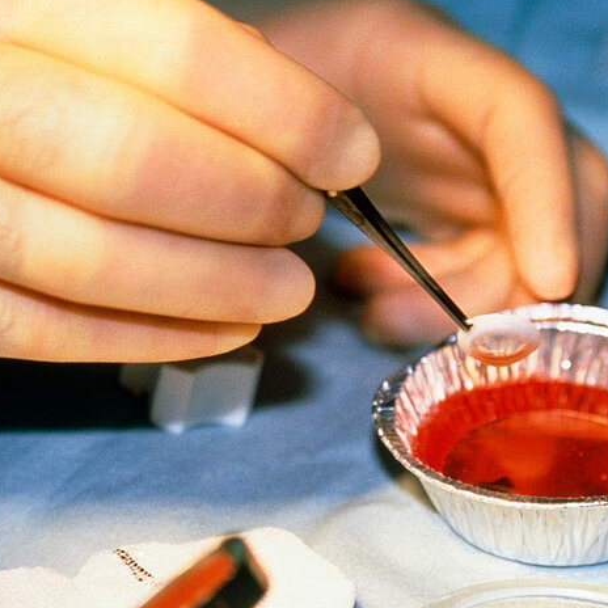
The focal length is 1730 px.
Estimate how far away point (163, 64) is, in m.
0.267
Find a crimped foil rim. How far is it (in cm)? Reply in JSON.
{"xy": [587, 326], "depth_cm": 31.9}
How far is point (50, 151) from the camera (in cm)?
26.6
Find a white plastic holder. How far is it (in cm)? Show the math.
Position in the image: (197, 388)
Edges: (122, 385), (260, 381)
Span in pixels = sqrt((260 - 122)^2 + (385 - 381)^2) = 138 px
Physical span ≈ 2.5 cm
Depth = focal length * physical span / span in pixels = 1730 * 2.5 / 138 = 31.3 cm
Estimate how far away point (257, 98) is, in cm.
27.0
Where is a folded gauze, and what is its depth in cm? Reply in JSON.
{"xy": [83, 604], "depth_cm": 26.8}
